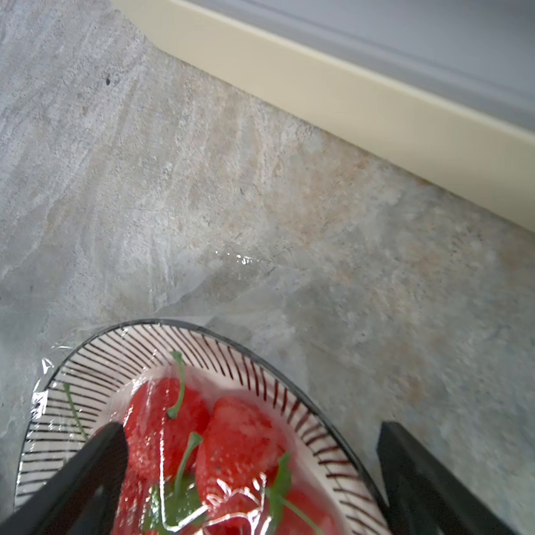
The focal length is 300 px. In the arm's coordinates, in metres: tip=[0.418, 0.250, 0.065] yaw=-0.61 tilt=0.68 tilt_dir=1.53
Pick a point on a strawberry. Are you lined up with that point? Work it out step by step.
Strawberry: at (242, 448)
Going straight down, the gripper lands at: (286, 410)
Error right in the picture ≈ -0.016 m
Error up in the picture ≈ -0.014 m
Picture right, in the arm's axes = (cos(yaw), sin(yaw)) = (cos(-0.61), sin(-0.61)) = (0.820, -0.573)
Picture up, in the arm's axes = (-sin(yaw), cos(yaw)) = (0.573, 0.820)
Move = error right × picture right + error up × picture up = -0.016 × (0.820, -0.573) + (-0.014) × (0.573, 0.820) = (-0.021, -0.002) m
New position = tip + move = (0.418, 0.250) + (-0.021, -0.002) = (0.397, 0.248) m
Distance to move = √((-0.021)² + (-0.002)²) = 0.021 m
Lined up (within 0.02 m)? 0.021 ≥ 0.02, so no
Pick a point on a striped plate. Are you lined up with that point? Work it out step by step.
Striped plate: at (123, 355)
Going straight down, the gripper lands at: (286, 410)
Error right in the picture ≈ -0.087 m
Error up in the picture ≈ 0.013 m
Picture right, in the arm's axes = (cos(yaw), sin(yaw)) = (cos(-0.61), sin(-0.61)) = (0.820, -0.573)
Picture up, in the arm's axes = (-sin(yaw), cos(yaw)) = (0.573, 0.820)
Move = error right × picture right + error up × picture up = -0.087 × (0.820, -0.573) + 0.013 × (0.573, 0.820) = (-0.064, 0.061) m
New position = tip + move = (0.418, 0.250) + (-0.064, 0.061) = (0.354, 0.311) m
Distance to move = √((-0.064)² + 0.061²) = 0.088 m
Lined up (within 0.02 m)? 0.088 ≥ 0.02, so no
